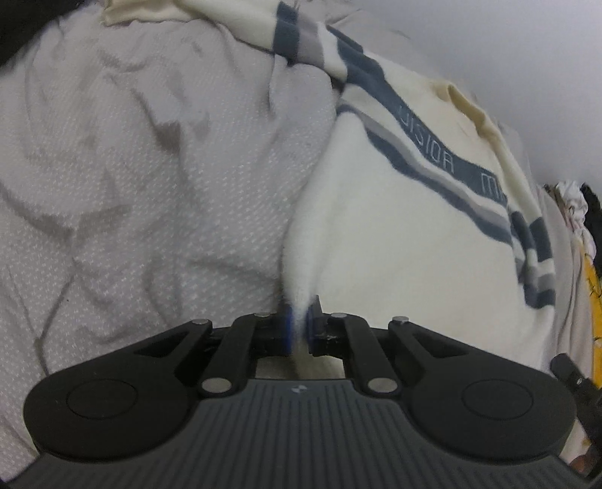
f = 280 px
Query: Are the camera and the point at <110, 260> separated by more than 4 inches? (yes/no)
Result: Yes
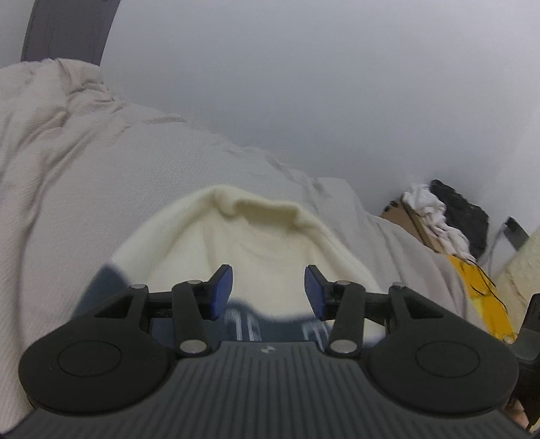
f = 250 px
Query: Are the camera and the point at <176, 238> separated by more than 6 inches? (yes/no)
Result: Yes
